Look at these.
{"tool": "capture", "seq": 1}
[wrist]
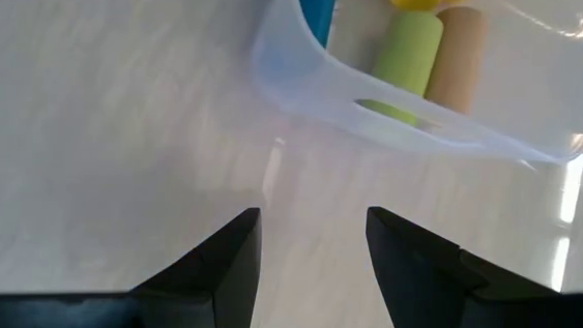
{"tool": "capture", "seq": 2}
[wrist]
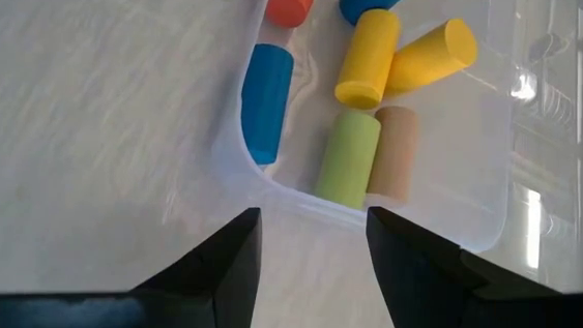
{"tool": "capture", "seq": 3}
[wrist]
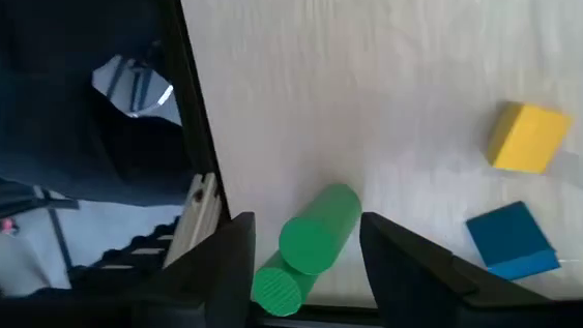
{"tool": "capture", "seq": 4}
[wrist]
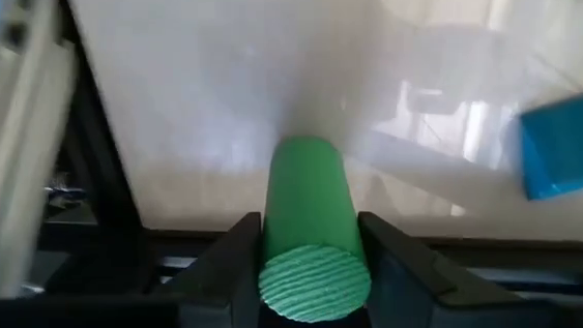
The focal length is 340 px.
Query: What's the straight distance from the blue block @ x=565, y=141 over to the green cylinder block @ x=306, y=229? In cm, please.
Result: Roughly 10.0 cm.
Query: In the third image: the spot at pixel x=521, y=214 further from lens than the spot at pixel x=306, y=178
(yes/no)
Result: No.
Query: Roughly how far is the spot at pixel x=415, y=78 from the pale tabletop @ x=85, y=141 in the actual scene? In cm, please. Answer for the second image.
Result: Best guess: 20.1 cm.
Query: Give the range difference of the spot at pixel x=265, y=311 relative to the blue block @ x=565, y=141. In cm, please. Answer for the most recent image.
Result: That's about 6.2 cm.
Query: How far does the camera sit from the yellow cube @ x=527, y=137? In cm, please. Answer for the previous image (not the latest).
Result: Estimated at 16.5 cm.
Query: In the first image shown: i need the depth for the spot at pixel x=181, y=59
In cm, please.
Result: That's 16.3 cm.
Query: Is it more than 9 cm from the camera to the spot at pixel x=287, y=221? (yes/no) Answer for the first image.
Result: Yes.
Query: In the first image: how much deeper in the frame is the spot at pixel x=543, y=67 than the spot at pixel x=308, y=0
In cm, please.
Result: Estimated 10.8 cm.
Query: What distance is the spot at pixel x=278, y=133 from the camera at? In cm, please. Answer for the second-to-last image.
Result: About 22.9 cm.
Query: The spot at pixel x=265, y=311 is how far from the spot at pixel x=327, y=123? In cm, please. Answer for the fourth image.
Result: They're about 11.2 cm apart.
